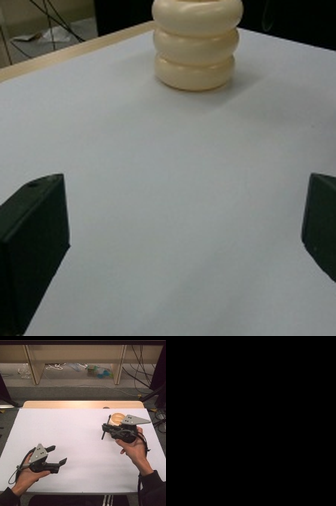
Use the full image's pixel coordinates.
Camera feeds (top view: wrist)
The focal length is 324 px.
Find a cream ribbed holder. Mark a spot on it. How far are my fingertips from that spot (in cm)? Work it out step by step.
Where the fingertips would meet: pixel (187, 190), depth ≈ 11.4 cm
Cream ribbed holder: pixel (195, 40), depth ≈ 35.3 cm
Forward = object depth − fingertip depth = 35.3 − 11.4 = 23.9 cm
Right of the fingertips ≈ 2.9 cm
Down from the fingertips ≈ -14.9 cm
Straight-line distance = √(forward² + right² + down²) = √(23.9² + 2.9² + (-14.9)²) = 28.3 cm
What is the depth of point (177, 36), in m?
0.36
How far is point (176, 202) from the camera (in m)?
0.26
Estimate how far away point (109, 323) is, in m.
0.18
